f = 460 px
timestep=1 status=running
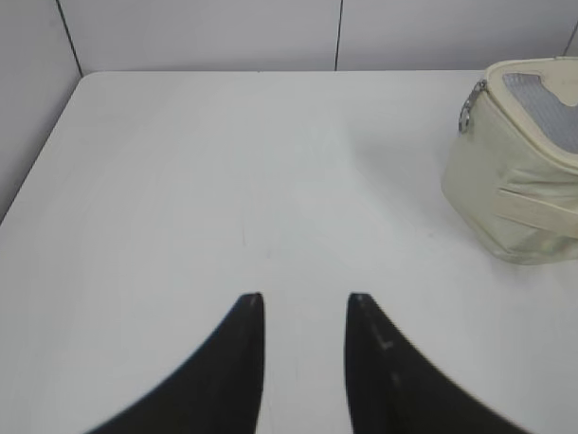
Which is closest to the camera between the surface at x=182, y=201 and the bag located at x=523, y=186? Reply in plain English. Should be the bag located at x=523, y=186.
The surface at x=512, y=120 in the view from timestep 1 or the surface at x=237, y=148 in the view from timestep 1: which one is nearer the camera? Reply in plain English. The nearer one is the surface at x=512, y=120 in the view from timestep 1.
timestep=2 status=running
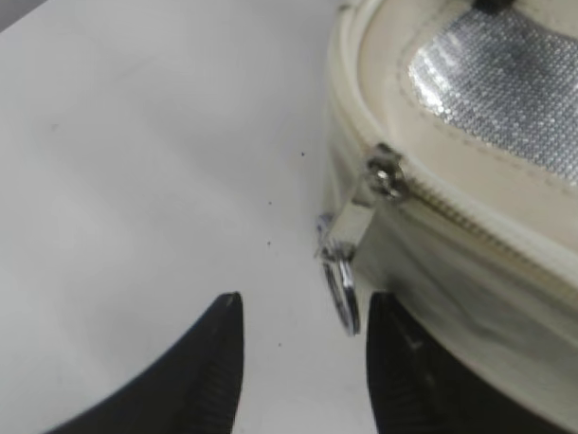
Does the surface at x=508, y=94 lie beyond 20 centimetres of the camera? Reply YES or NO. NO
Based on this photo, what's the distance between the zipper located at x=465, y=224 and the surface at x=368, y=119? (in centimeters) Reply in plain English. Approximately 2.8 centimetres.
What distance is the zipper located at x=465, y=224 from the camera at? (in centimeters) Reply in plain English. About 8.6 centimetres.
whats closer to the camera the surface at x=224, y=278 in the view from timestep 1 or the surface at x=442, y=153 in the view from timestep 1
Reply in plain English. The surface at x=224, y=278 in the view from timestep 1.
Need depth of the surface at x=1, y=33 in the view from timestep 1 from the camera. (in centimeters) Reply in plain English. About 52.0 centimetres from the camera.
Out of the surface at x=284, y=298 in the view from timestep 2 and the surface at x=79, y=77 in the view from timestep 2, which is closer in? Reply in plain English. The surface at x=284, y=298 in the view from timestep 2, I think.
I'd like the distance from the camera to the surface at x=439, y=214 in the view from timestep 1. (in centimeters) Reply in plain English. Maybe 50.3 centimetres.
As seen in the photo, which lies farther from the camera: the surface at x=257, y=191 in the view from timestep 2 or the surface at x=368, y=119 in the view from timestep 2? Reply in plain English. The surface at x=257, y=191 in the view from timestep 2.
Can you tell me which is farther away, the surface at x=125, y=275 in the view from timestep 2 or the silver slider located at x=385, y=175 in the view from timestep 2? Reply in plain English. The surface at x=125, y=275 in the view from timestep 2 is further.
